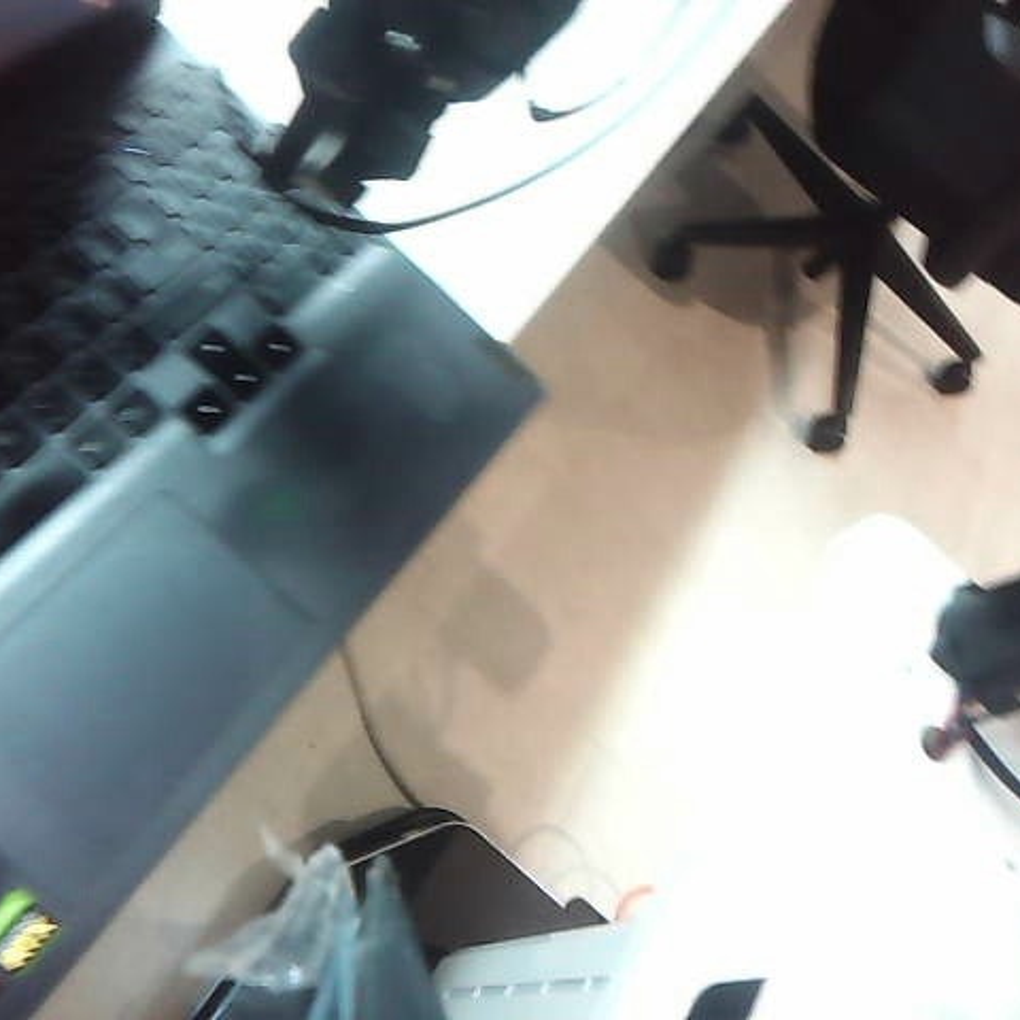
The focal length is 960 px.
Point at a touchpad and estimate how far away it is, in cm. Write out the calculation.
Location: (134, 678)
Edge pixels: (26, 615), (189, 777)
Span in the image = sqrt((189 - 26)**2 + (777 - 615)**2) = 230 px
Physical span ~ 7.5 cm
Depth = focal length * physical span / span in the image = 960 * 7.5 / 230 = 31.3 cm
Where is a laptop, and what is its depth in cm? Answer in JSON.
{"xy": [111, 426], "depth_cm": 35.1}
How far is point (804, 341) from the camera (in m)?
1.703
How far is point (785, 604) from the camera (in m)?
1.486
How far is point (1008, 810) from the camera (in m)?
0.494
